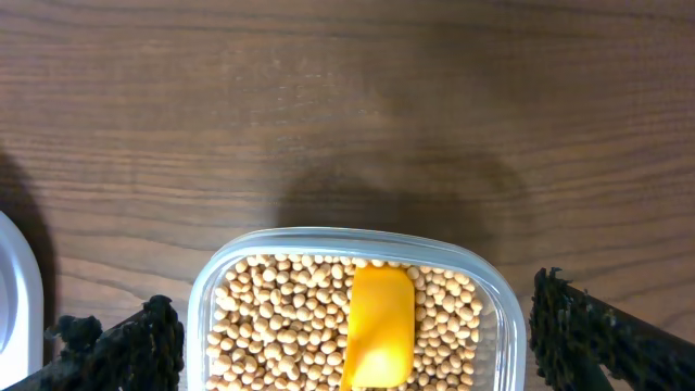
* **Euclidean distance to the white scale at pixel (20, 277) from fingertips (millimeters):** 266
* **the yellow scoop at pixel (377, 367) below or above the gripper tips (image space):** below
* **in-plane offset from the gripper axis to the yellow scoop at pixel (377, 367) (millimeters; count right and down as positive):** 15, 68
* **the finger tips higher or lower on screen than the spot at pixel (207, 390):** higher
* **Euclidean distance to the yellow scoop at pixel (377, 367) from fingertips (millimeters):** 81
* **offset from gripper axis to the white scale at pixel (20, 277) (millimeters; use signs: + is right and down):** -223, 80
